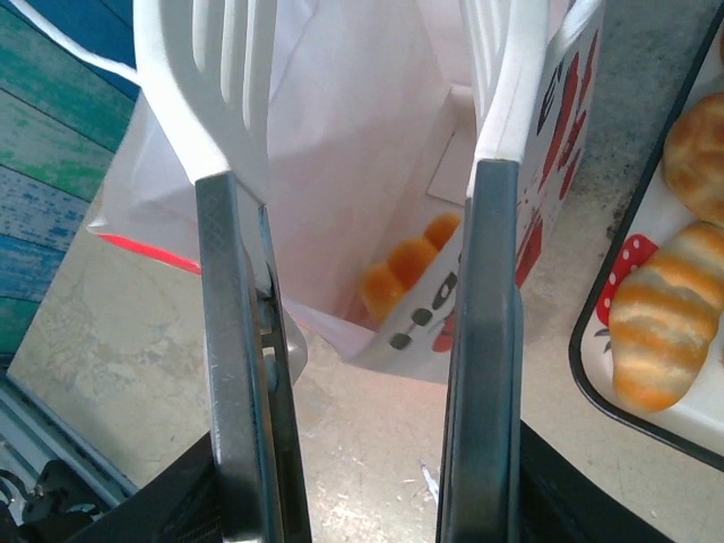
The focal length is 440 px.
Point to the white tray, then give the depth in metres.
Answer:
(588, 345), 0.315 metres

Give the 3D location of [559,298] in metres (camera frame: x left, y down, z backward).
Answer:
(-0.151, 0.022, -0.338)

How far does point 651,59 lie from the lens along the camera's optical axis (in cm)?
35.6

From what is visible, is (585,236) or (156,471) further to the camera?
(156,471)

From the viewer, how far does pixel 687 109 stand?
0.327 metres

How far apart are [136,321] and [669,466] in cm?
50.7

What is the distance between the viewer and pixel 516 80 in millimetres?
68

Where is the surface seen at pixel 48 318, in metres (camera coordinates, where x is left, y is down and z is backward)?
(0.398, 0.063, -0.556)

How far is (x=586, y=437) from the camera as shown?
0.308 metres

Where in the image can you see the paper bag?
[373, 147]

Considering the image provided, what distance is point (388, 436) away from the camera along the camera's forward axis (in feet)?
1.182

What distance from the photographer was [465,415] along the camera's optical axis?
60mm

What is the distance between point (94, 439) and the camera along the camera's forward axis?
0.480 metres

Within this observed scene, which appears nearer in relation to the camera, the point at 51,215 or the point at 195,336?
the point at 195,336

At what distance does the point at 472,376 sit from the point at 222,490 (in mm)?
39

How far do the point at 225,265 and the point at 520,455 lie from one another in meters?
0.052

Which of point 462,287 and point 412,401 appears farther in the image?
point 412,401

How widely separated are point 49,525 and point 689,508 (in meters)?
0.513

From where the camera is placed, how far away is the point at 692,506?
27.8 cm
